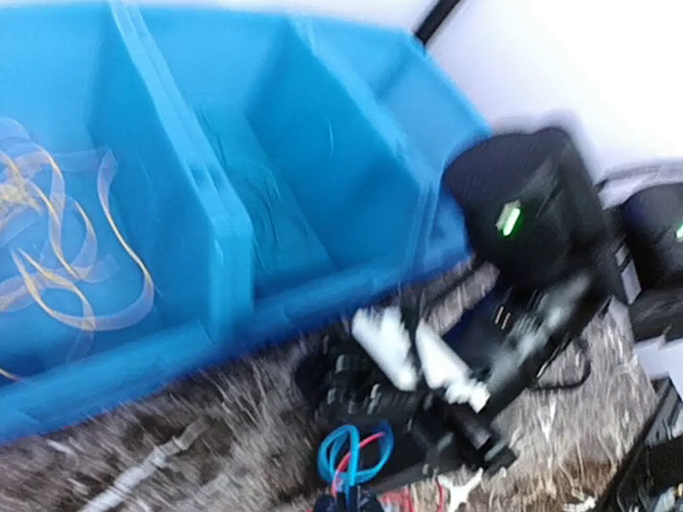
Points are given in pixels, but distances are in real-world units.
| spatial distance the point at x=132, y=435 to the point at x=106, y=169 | 180 millimeters. |
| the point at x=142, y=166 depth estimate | 249 millimeters. |
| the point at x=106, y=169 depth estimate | 299 millimeters. |
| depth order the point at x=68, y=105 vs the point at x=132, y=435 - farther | The point at x=68, y=105. |
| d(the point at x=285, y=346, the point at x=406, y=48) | 330 millimeters. |
